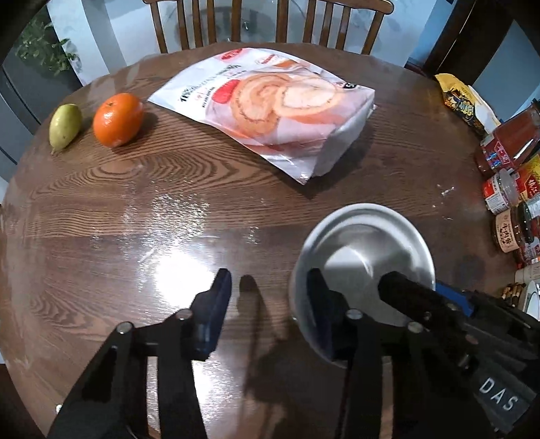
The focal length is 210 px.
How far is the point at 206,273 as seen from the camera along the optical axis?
0.145 m

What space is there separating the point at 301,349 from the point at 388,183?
0.167m

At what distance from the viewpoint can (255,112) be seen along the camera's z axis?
0.140 m

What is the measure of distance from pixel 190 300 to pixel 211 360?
0.048 m

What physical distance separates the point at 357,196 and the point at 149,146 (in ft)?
0.685

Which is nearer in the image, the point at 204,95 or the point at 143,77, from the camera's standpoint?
the point at 204,95

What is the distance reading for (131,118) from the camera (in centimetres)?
15.7

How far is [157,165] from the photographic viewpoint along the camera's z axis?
0.174 metres

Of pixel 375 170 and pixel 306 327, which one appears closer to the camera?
pixel 306 327

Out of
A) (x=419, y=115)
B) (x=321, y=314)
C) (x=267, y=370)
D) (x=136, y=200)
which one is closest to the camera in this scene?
(x=321, y=314)

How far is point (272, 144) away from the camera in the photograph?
5.73 inches

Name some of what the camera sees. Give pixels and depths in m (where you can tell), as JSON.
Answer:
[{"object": "white bowl", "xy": [363, 251], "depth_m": 0.140}, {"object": "bread-roll bag", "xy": [271, 111], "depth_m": 0.135}, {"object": "brown round table", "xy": [134, 203], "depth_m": 0.160}, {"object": "pear", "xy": [65, 125]}]

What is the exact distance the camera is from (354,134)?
147mm

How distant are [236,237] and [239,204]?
27 millimetres

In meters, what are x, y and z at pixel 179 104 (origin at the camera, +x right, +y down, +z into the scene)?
(-0.092, -0.117, 0.177)

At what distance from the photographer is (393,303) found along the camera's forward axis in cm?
9.7

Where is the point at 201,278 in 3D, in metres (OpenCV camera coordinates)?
(-0.051, 0.043, 0.144)

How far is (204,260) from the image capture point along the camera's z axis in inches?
5.84
